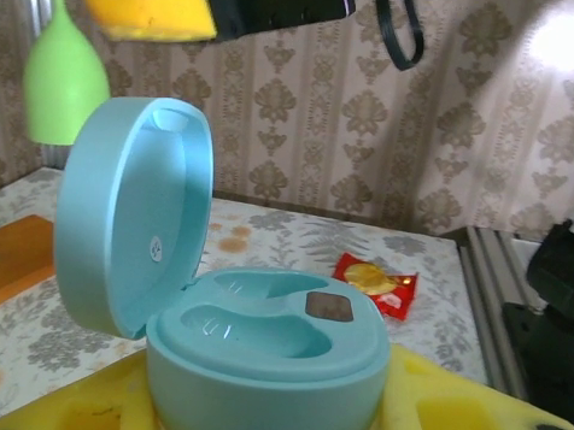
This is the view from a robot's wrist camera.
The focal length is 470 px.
camera range to pixel (358,98): 0.707 meters
camera depth of pixel (21,383): 0.398 meters
camera-to-pixel (77,0) distance: 0.732 meters
